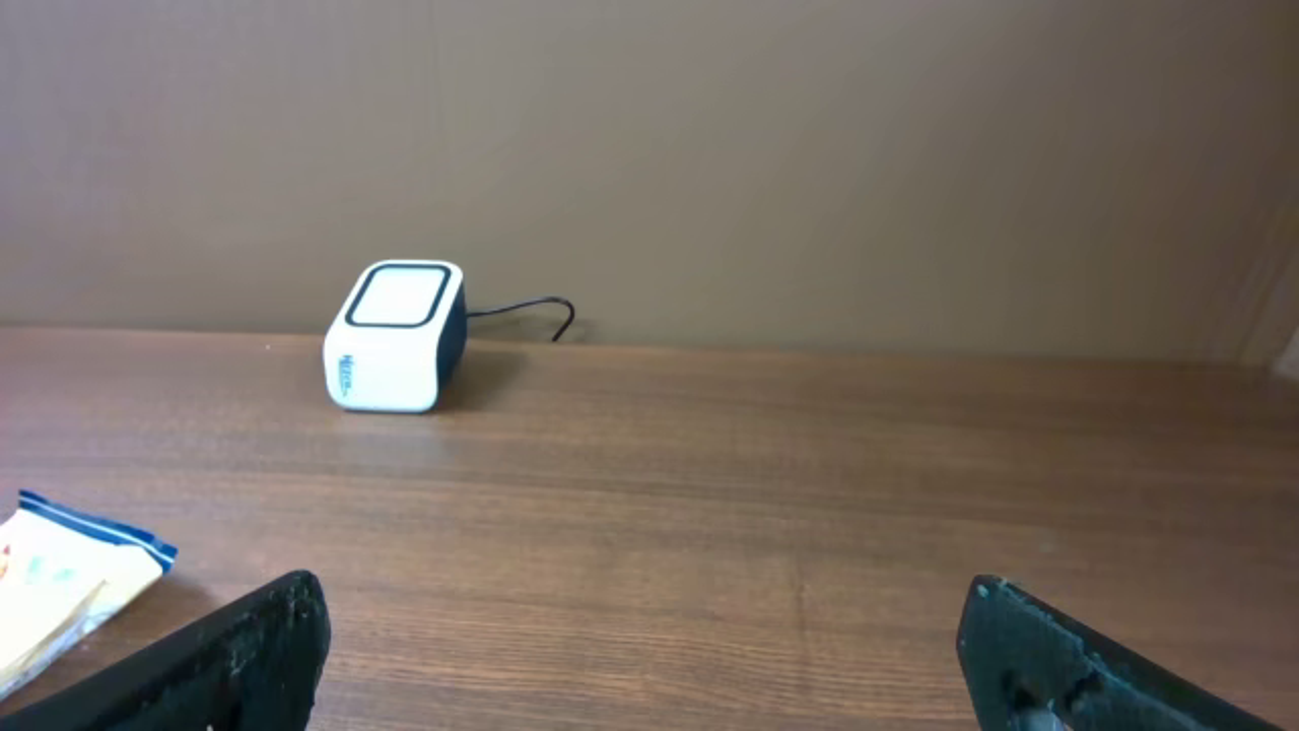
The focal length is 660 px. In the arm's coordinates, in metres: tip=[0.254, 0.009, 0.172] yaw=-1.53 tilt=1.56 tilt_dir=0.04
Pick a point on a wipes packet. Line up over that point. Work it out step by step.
Wipes packet: at (84, 561)
Where the gripper would land: below the picture
Offset right in the picture ≈ -0.268 m
Offset up in the picture ≈ 0.168 m
Picture right, in the arm's axes = (cos(yaw), sin(yaw)) = (cos(-1.53), sin(-1.53)) = (0.041, -0.999)
Picture up, in the arm's axes = (-sin(yaw), cos(yaw)) = (0.999, 0.041)
Move = offset right * picture right + offset up * picture up = -0.268 * (0.041, -0.999) + 0.168 * (0.999, 0.041) = (0.157, 0.275) m
Target = tip + move = (0.254, 0.009) + (0.157, 0.275) = (0.411, 0.284) m
Distance to move = sqrt(0.157^2 + 0.275^2) = 0.317 m
Lined up before the move (within 0.02 m)? 0.317 >= 0.02, so no
